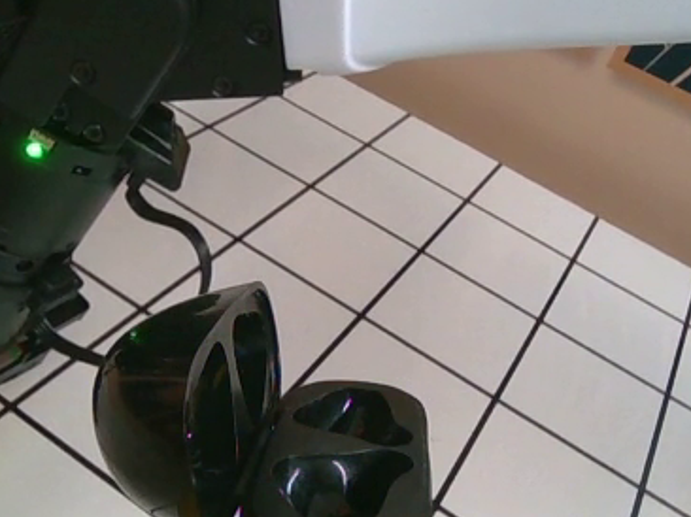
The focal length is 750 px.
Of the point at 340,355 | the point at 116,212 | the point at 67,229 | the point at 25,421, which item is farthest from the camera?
the point at 116,212

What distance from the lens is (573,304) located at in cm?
57.3

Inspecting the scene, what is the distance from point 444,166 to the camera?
0.678 meters

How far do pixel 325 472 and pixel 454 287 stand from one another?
1.536 feet

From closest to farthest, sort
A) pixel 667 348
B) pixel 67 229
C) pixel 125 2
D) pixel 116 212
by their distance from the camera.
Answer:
pixel 125 2 < pixel 67 229 < pixel 116 212 < pixel 667 348

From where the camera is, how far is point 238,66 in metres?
0.192

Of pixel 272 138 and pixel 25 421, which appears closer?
pixel 25 421

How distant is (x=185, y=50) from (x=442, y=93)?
2.010 feet

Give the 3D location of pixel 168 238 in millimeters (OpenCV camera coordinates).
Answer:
(-117, -13, 490)

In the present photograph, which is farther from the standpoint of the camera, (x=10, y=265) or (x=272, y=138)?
(x=272, y=138)

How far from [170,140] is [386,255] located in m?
0.323

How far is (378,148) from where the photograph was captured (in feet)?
2.197

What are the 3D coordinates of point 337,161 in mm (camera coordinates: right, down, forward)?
(-8, -80, 629)

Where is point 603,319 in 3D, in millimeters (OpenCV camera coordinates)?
(194, 47, 570)

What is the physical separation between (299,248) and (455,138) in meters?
0.323

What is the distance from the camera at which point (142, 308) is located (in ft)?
1.423

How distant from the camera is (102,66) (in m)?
0.182

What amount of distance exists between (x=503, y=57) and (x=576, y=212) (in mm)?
168

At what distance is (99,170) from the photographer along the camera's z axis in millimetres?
224

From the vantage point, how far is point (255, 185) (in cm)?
56.6

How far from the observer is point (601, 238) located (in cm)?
66.4

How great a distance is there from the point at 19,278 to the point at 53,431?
13.5cm

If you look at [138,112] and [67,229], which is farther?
[67,229]
